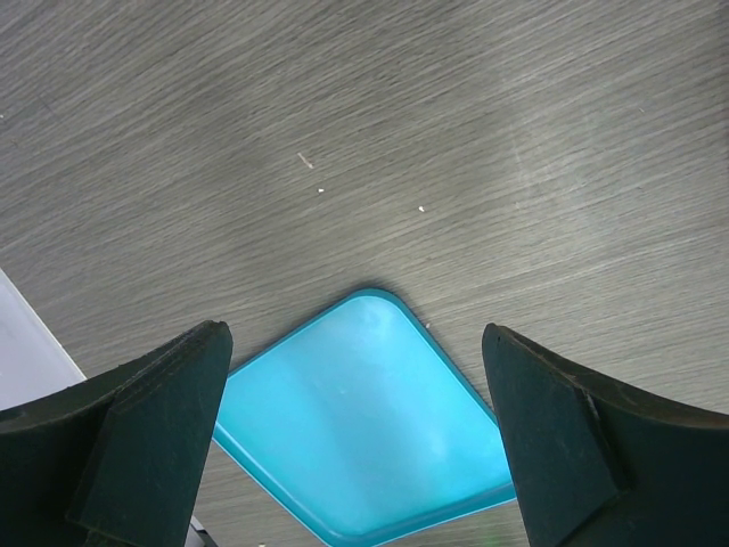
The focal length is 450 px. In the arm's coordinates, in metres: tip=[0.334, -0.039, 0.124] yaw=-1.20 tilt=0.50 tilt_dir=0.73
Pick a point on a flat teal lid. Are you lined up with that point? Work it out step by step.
Flat teal lid: pixel (365, 422)
Where the gripper would land: (395, 231)
Error right in the picture ≈ -0.018 m
Error up in the picture ≈ -0.140 m
Picture right, in the arm's axes = (cos(yaw), sin(yaw)) = (cos(-1.20), sin(-1.20)) = (0.362, -0.932)
Picture up, in the arm's axes = (-sin(yaw), cos(yaw)) = (0.932, 0.362)
Move = error right × picture right + error up × picture up = -0.018 × (0.362, -0.932) + (-0.140) × (0.932, 0.362) = (-0.137, -0.034) m
Goal = tip + move = (0.334, -0.039) + (-0.137, -0.034) = (0.197, -0.073) m
Length of the move = √((-0.137)² + (-0.034)²) = 0.141 m
Lined up (within 0.02 m)? 0.141 ≥ 0.02, so no
